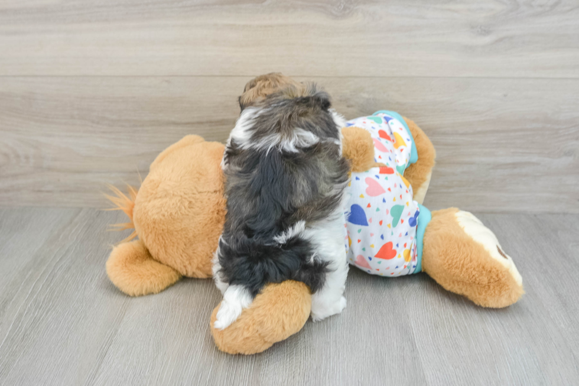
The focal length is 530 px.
Q1. How far should the jaws open to grab the puppy located at (282, 200)? (in cm)
A1. Just about 11 centimetres.

Q2. What is the distance between the camera and the puppy located at (282, 200)? (in cm)
A2. 48 centimetres, roughly.

Q3. In the actual world, the stuffed animal located at (369, 229) is how far from the puppy located at (282, 200)? (in cm)
A3. I get 10 centimetres.

